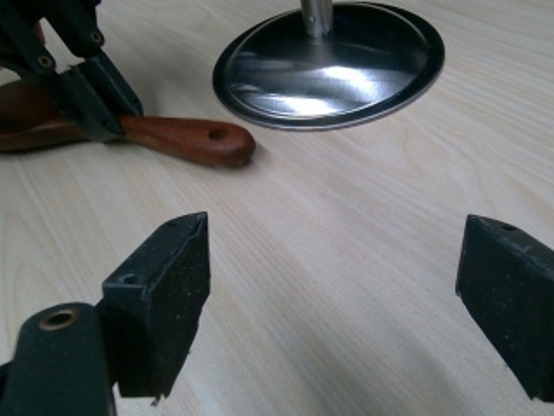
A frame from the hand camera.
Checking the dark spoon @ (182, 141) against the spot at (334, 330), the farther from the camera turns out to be the dark spoon @ (182, 141).
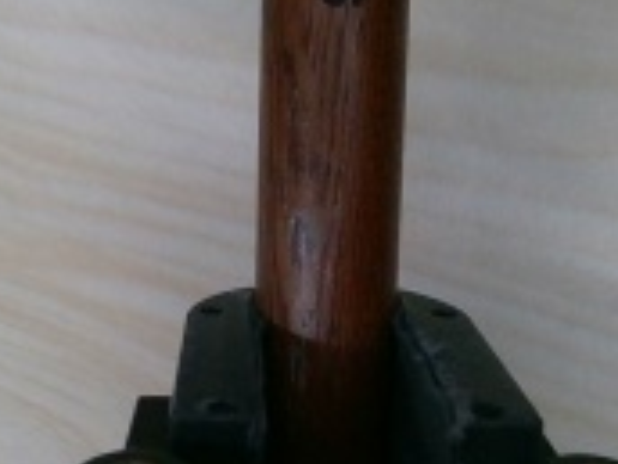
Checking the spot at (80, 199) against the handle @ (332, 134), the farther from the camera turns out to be the spot at (80, 199).
